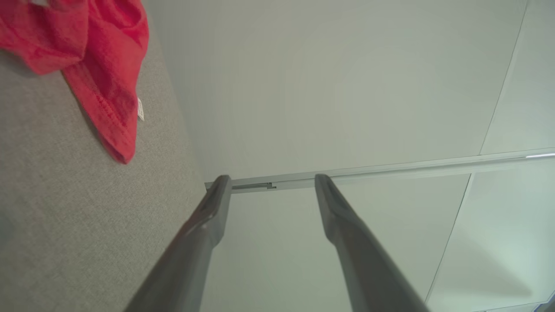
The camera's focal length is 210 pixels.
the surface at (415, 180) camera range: 805 mm
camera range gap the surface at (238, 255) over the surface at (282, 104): 304 mm
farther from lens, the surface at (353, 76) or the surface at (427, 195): The surface at (427, 195)
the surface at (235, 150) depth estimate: 714 mm
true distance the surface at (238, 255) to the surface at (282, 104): 693 mm
